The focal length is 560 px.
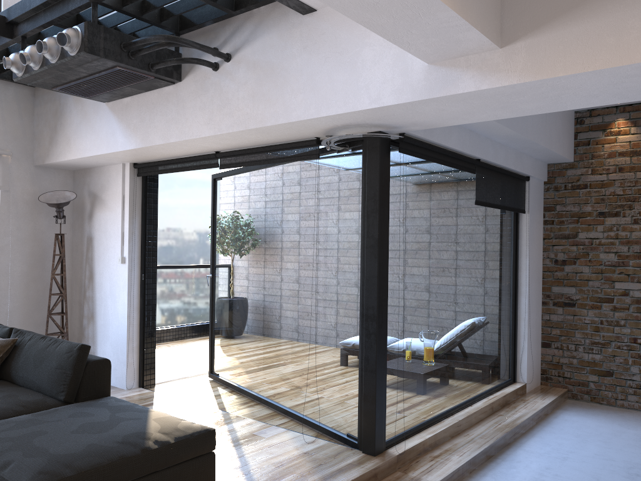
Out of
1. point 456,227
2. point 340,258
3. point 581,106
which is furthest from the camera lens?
point 456,227

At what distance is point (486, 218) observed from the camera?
16.3 feet

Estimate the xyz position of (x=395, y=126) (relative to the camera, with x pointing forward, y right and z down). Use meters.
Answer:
(3.37, 0.45, -0.74)

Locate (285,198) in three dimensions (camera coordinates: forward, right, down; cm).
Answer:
(447, -28, -41)

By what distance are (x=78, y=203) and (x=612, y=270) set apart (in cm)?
533

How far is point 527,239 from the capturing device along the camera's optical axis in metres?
5.52

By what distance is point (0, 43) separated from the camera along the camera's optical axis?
419 centimetres

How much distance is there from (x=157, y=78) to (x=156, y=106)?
12.1 inches

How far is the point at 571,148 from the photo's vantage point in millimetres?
5600

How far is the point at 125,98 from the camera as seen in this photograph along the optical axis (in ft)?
14.3

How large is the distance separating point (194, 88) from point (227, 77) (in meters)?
0.33

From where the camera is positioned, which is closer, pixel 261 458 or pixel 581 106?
pixel 581 106

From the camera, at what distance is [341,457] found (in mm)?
3472

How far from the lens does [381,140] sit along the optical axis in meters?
3.50

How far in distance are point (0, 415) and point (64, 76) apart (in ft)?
7.39

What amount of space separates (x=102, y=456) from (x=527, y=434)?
3461 mm

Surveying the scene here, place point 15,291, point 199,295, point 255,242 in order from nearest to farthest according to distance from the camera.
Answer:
point 255,242
point 15,291
point 199,295

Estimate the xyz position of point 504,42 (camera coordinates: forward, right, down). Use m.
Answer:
(2.50, 0.83, -0.93)

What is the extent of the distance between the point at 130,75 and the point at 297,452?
2.74 meters

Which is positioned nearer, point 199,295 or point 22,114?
point 22,114

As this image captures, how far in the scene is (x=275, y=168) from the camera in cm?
461

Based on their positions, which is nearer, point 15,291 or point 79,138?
point 79,138

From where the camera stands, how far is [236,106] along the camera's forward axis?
3.57 m
